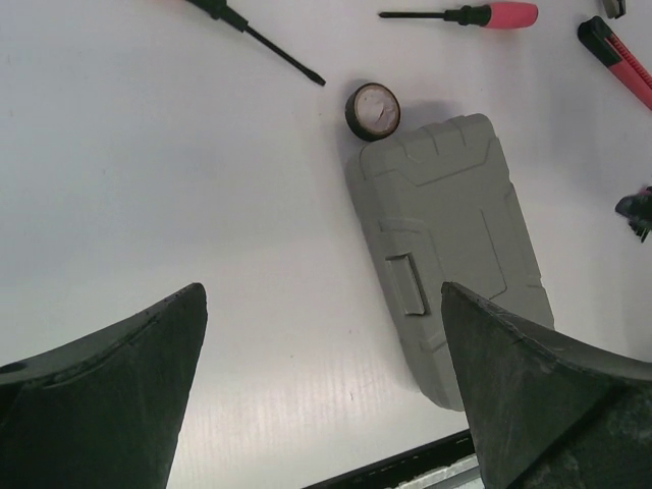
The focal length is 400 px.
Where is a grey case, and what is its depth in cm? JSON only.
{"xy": [433, 194], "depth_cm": 27.0}
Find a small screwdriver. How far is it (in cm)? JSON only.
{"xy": [499, 14], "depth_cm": 34.6}
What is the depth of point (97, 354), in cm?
8.4
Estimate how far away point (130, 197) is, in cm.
24.0
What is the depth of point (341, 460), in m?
0.283
